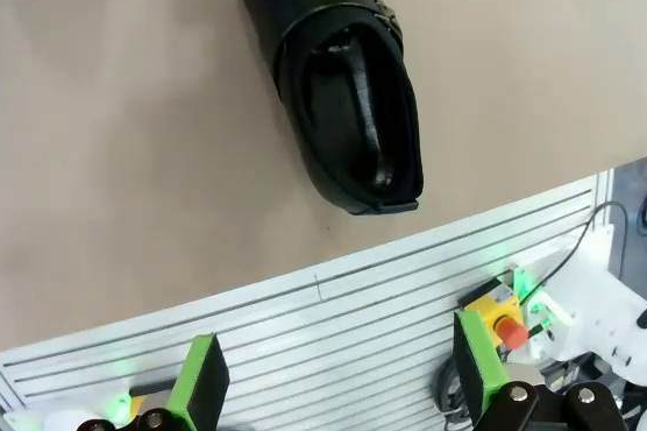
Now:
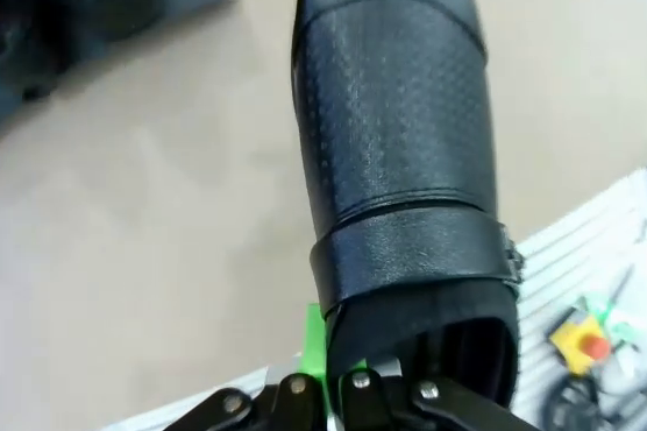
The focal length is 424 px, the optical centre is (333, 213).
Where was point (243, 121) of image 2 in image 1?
out of view
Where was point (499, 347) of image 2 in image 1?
on the gripper
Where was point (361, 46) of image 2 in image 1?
out of view
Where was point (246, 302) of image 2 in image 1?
[143, 224]
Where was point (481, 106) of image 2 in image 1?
moved
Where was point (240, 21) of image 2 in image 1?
out of view
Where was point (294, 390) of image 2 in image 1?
on the gripper
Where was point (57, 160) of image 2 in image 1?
out of view
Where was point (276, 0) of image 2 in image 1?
out of view
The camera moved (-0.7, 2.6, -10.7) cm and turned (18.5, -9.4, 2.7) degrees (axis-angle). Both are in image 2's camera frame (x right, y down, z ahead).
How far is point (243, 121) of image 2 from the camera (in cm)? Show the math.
Match in image 1: out of view, so can't triangulate
Depth ≈ 40.8 cm
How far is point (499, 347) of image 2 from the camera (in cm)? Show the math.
Match in image 1: it moves with the camera, so can't triangulate
Depth ≈ 12.8 cm
